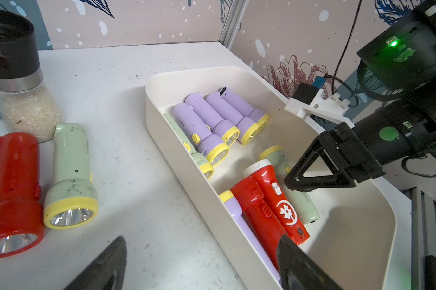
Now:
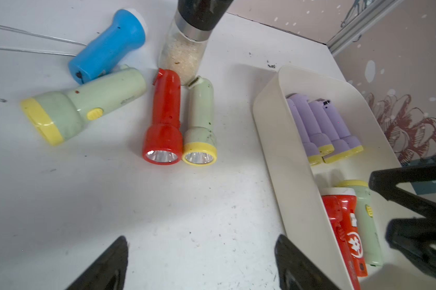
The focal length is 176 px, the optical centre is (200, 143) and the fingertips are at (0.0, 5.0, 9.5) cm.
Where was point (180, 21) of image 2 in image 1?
out of view
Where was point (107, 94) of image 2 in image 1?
out of view
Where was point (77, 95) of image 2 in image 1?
out of view
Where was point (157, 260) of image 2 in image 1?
out of view
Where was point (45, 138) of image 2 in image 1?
out of view
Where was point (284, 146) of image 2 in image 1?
[175, 153]
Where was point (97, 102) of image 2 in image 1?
out of view
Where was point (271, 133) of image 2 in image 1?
[165, 145]
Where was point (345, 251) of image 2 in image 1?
[275, 227]
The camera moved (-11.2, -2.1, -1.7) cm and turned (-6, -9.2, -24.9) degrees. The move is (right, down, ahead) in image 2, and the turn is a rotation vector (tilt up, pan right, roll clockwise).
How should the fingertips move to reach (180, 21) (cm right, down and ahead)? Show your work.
Match in image 1: out of view, so can't triangulate
Depth ≈ 20.8 cm
Right of the camera ≈ -2.3 cm
Down from the camera ≈ -13.6 cm
From the fingertips = (right, down, depth) − fingertips = (-2.3, -13.6, 20.8) − (0.0, 5.0, 9.5) = (-2.3, -18.6, 11.3) cm
Would the fingertips close on that exact spot? no
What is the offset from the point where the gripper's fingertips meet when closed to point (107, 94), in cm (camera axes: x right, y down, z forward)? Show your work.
Match in image 1: out of view, so can't triangulate
Depth ≈ 19.2 cm
Right of the camera ≈ -10.2 cm
Down from the camera ≈ -5.0 cm
From the fingertips = (right, down, depth) − fingertips = (-10.2, -5.0, 19.2) − (0.0, 5.0, 9.5) = (-10.2, -10.0, 9.7) cm
Would the fingertips close on that exact spot? no
